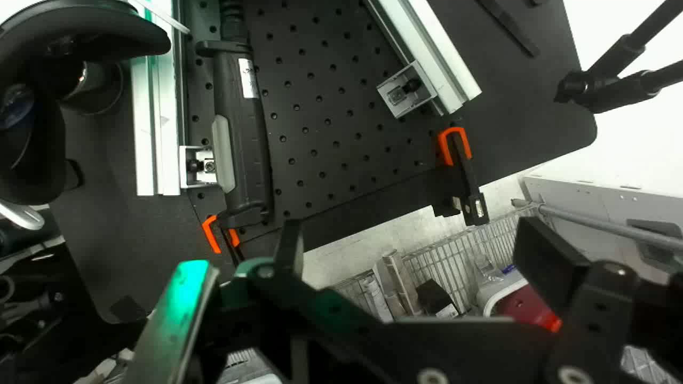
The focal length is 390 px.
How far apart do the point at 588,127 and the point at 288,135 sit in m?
0.340

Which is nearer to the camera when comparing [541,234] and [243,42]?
[541,234]

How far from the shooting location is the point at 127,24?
29.3 cm

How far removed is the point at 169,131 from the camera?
368 mm

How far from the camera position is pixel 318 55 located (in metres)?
0.407

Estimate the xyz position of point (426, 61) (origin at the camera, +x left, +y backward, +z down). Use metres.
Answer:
(-0.083, -0.379, -0.127)

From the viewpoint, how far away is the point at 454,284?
1146 mm

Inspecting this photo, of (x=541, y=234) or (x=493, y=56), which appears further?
(x=493, y=56)

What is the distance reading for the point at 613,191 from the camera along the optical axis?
83.9cm

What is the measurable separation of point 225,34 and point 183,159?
127 mm

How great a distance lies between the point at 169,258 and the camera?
1.398ft

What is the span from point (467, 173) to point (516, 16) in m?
0.181

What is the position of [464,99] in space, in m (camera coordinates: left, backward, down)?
(-0.124, -0.390, -0.092)

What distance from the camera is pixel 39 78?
30.2 cm

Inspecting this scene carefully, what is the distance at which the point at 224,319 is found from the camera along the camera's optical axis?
102 mm

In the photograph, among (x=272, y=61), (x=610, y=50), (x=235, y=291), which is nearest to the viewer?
(x=235, y=291)

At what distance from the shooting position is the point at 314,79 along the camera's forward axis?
1.344 ft

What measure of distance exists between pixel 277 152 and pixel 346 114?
8.3 centimetres

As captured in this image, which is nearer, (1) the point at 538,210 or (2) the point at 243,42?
(2) the point at 243,42

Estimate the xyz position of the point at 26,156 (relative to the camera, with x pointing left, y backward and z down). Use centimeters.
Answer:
(24.0, -29.9, -2.7)

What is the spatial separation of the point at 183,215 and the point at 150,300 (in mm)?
102

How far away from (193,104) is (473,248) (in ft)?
3.112

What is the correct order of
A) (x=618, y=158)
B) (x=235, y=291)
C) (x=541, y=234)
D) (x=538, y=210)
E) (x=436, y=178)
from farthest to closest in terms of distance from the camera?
(x=538, y=210) > (x=618, y=158) > (x=436, y=178) > (x=541, y=234) > (x=235, y=291)
